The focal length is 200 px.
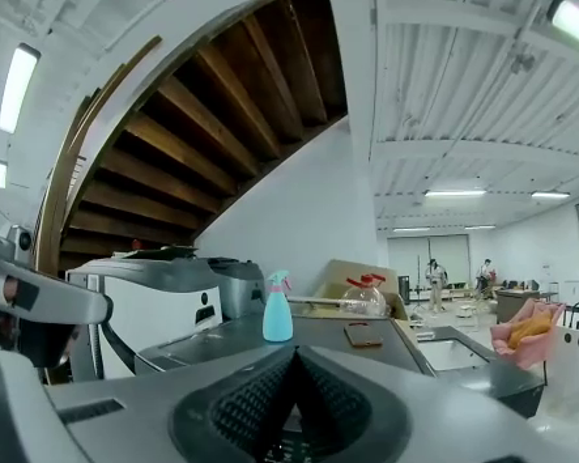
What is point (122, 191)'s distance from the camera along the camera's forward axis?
1.24 metres

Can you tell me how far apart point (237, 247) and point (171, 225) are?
2.362 feet

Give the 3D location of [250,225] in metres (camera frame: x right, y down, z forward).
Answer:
(-0.392, -0.061, 1.945)

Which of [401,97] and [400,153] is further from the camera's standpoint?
[400,153]

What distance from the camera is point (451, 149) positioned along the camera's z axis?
208.5 centimetres

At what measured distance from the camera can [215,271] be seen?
4.233 feet

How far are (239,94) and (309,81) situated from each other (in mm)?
559

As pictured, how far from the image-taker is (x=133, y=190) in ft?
4.34

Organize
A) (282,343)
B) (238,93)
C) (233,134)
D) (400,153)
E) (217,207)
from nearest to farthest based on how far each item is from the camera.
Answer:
(282,343)
(238,93)
(233,134)
(217,207)
(400,153)

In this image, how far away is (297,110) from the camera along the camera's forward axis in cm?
164.3

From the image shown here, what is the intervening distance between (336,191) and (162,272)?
1.60m

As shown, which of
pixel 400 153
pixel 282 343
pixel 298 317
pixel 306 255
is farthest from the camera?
pixel 400 153

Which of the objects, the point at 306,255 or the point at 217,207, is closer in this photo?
the point at 306,255

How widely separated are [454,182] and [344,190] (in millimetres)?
3113

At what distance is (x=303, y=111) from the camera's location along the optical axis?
1692 mm

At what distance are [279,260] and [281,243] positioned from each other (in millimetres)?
163

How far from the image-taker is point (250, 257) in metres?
1.90

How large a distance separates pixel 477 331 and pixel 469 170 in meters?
3.15

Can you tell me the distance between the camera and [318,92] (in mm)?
1440

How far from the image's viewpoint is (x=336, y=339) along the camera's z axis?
475mm

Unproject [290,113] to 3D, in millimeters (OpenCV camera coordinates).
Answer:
(2, -986, 1515)

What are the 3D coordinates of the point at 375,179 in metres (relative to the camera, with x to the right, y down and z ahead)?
(1.650, -1.019, 3.537)

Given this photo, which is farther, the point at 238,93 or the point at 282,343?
the point at 238,93
